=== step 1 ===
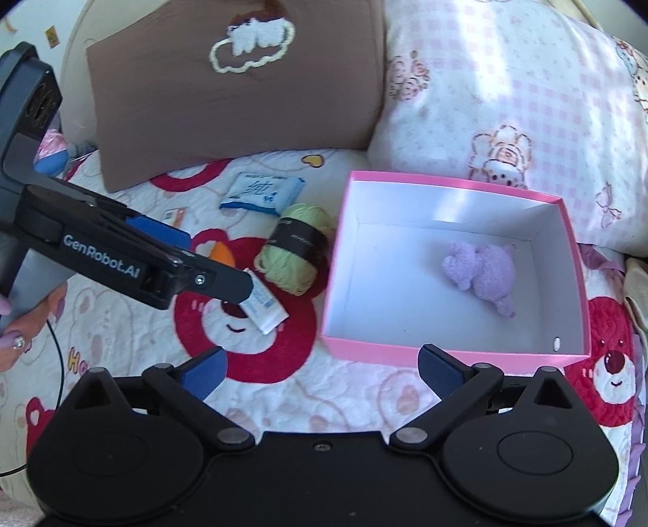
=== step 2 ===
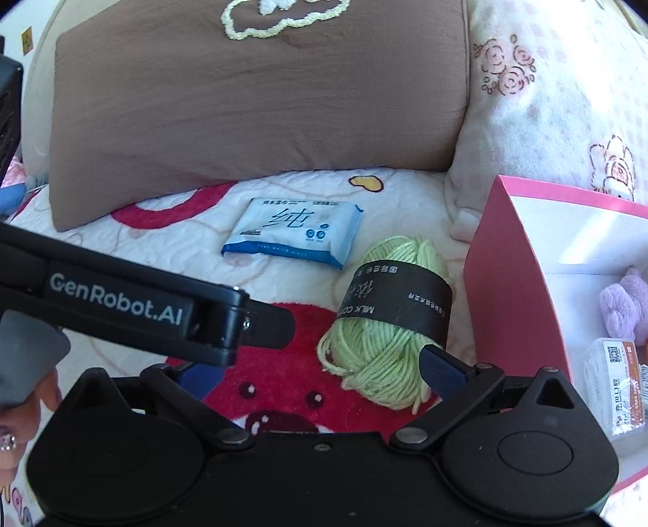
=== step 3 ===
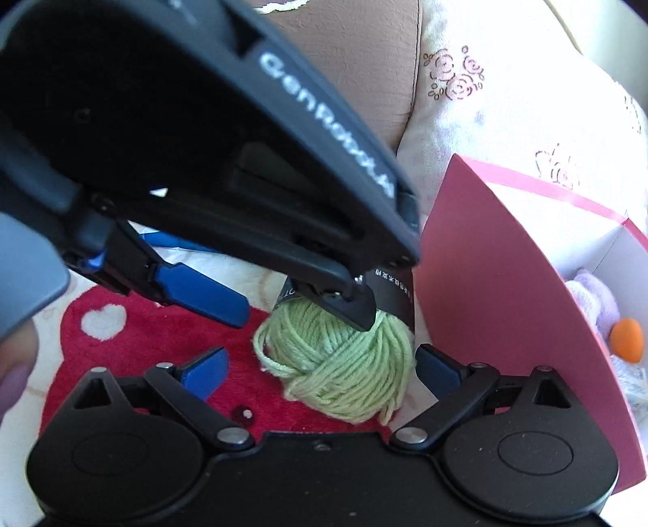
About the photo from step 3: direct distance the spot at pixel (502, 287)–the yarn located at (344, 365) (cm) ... 8
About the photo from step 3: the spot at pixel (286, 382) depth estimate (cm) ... 14
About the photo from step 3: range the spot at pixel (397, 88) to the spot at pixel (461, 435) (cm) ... 32
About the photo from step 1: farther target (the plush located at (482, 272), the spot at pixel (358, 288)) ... spot at pixel (358, 288)
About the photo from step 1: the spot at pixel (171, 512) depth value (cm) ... 3
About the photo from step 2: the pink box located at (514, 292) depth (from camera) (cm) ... 15
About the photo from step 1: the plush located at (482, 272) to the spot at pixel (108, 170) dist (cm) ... 74
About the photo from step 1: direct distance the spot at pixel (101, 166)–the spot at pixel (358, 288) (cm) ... 63
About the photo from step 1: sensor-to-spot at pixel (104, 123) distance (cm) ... 45
